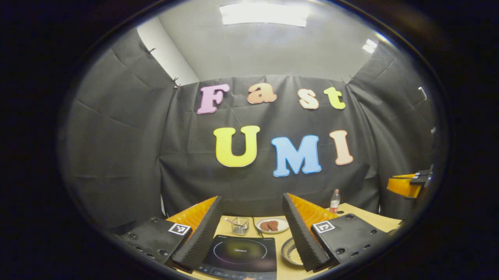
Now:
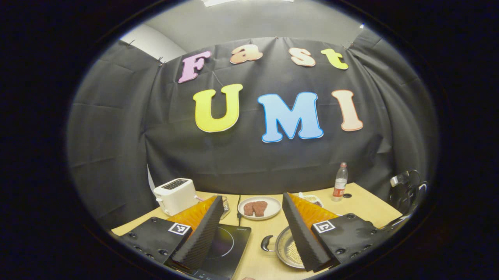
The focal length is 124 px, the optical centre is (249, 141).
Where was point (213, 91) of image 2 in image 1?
[233, 130]
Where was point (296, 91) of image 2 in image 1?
[302, 134]
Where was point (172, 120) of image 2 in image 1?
[190, 149]
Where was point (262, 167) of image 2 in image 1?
[273, 196]
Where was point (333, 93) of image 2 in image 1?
[330, 134]
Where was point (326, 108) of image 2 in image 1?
[324, 147]
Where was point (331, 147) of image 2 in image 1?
[327, 178]
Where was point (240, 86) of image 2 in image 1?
[257, 128]
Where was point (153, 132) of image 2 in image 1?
[169, 157]
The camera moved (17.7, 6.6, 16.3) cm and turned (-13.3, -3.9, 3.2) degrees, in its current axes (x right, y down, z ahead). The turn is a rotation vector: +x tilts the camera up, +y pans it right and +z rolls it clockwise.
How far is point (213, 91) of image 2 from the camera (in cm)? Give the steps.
Same point in image 1: (233, 130)
Lens distortion: too large to triangulate
Estimated depth: about 79.9 cm
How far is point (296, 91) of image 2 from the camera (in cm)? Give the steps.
Same point in image 1: (302, 134)
Lens distortion: too large to triangulate
Estimated depth: about 72.6 cm
